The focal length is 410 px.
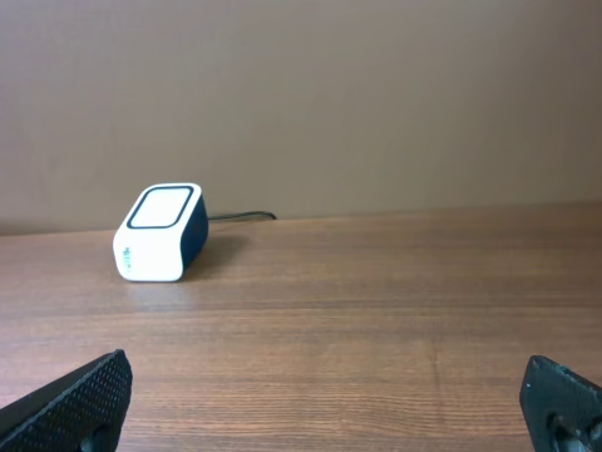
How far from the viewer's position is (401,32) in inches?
20.23

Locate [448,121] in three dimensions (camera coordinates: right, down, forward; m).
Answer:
(0.207, -0.147, 0.558)

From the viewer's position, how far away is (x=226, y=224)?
2.170 feet

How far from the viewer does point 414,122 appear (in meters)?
0.564

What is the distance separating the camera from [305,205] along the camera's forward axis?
2.108ft

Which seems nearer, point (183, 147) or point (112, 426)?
point (112, 426)

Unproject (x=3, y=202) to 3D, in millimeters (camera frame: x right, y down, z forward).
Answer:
(-495, -39, 705)

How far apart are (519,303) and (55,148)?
0.678 m

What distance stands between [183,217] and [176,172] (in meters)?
0.153

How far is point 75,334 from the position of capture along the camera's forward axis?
44.0 cm

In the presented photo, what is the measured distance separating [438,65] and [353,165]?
178mm

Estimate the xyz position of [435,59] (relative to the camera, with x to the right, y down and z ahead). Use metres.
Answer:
(0.178, -0.219, 0.524)

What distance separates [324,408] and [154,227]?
31.2cm

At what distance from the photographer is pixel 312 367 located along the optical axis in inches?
13.89

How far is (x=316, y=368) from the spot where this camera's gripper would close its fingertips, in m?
0.272

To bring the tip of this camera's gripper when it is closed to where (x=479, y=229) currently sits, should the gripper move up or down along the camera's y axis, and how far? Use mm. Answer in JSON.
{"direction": "up", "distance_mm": 30}

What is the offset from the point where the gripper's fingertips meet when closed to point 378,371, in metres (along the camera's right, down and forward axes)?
(0.060, 0.088, 0.245)

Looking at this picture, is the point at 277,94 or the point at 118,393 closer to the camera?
the point at 118,393

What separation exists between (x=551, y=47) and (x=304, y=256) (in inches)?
16.48

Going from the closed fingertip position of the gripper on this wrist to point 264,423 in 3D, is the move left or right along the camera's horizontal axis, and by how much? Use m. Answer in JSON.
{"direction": "left", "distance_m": 0.033}

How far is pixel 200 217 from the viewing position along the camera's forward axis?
55.0 cm

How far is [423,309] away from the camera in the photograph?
0.405 metres

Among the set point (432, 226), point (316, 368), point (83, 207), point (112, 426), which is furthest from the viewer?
point (83, 207)

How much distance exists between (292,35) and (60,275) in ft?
1.465

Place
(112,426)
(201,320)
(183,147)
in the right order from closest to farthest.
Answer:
(112,426) < (201,320) < (183,147)

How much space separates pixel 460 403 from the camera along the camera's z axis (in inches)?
11.76

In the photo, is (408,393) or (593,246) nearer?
(408,393)
